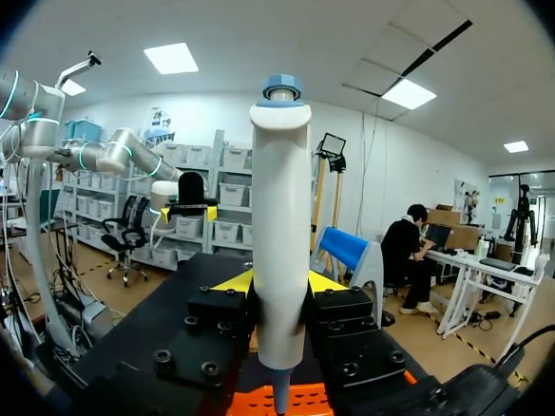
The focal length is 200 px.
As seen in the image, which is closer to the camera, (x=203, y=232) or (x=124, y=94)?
(x=203, y=232)

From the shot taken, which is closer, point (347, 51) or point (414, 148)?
point (347, 51)

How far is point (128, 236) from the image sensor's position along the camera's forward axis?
66.26 inches

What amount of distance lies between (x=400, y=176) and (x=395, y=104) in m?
1.205

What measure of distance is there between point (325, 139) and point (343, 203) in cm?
115.8

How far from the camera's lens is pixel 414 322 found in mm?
1415

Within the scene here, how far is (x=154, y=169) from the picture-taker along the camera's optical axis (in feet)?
2.406

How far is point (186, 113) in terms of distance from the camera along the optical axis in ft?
8.440

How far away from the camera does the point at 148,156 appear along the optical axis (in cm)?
70.0

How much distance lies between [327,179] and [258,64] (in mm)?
1799

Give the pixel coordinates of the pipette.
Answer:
(280, 242)

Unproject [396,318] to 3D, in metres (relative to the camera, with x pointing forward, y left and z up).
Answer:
(1.560, -1.211, -1.156)

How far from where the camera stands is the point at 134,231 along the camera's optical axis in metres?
1.709

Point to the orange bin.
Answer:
(306, 406)

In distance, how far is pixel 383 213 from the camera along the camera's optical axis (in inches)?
112.13

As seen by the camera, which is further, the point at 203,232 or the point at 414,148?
the point at 414,148

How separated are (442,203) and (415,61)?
9.478ft

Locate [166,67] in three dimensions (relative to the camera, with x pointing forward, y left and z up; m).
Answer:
(1.814, 1.446, 1.779)

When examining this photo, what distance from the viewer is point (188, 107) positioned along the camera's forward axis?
257.1 cm
